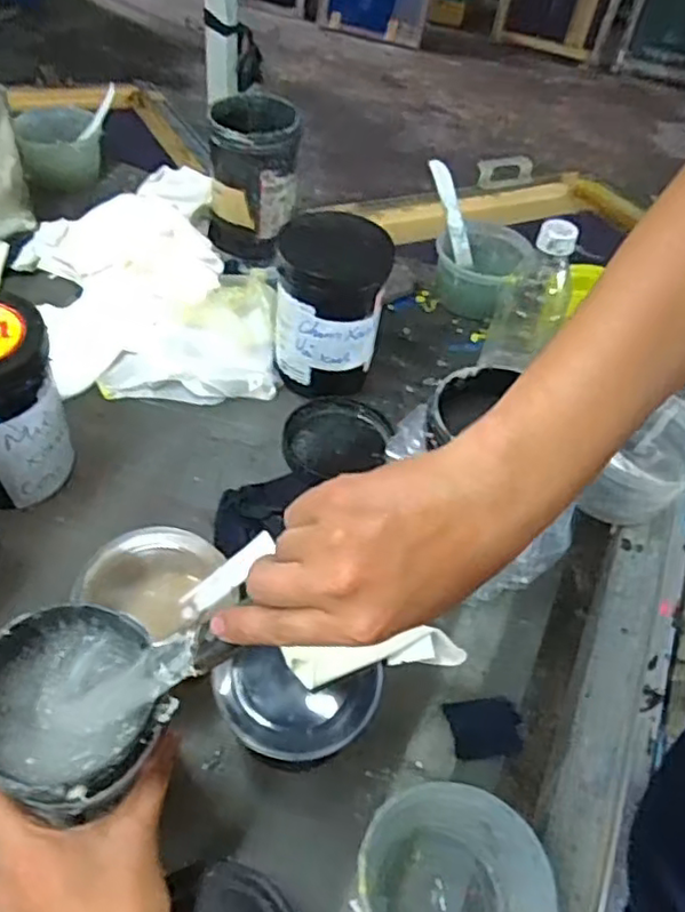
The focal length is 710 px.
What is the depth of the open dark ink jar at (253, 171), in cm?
90.1
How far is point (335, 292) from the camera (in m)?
0.685
